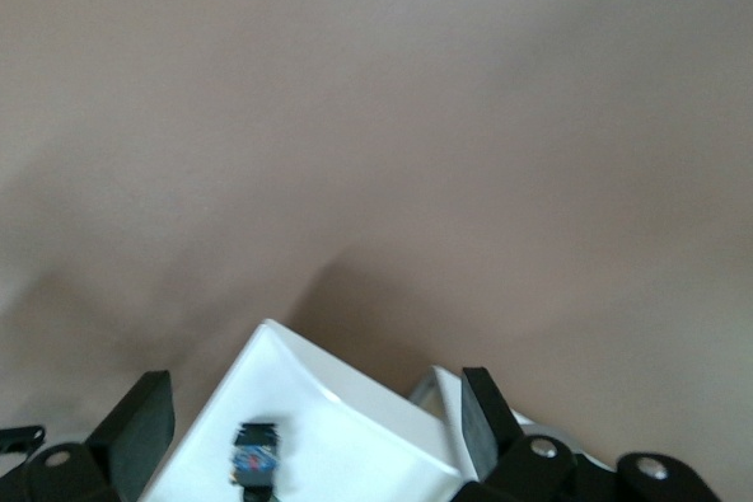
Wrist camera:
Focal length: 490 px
Input: In the wrist view, how should the gripper be shifted to sit in line with the drawer at (359, 440)?
Output: 0.022 metres to the right, 0.186 metres down
